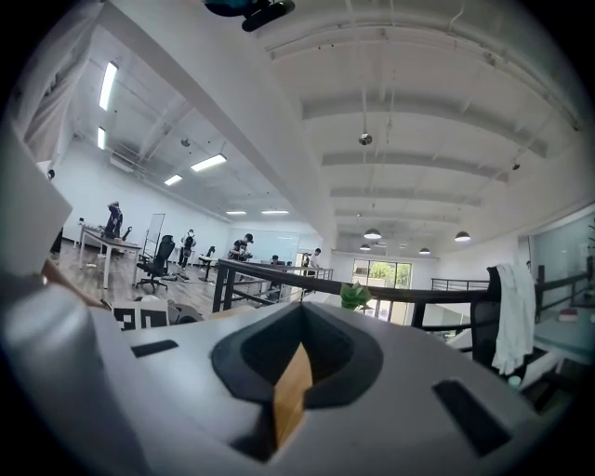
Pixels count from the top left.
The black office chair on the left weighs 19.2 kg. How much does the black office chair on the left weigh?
The black office chair on the left weighs 19.2 kg.

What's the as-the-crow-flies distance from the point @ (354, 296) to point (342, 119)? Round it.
Estimated: 3.0 meters.

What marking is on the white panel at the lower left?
It has a bold black-and-white blocky pattern, like a square printed marker.

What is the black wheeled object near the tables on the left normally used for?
It is an office chair, used for sitting on at a desk.

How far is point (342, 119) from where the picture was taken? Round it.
The camera is 2.2 meters from point (342, 119).

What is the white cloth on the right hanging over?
a black chair back

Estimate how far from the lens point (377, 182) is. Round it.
I'd say 3.9 meters.

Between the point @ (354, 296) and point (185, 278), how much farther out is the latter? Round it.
About 2.7 meters.

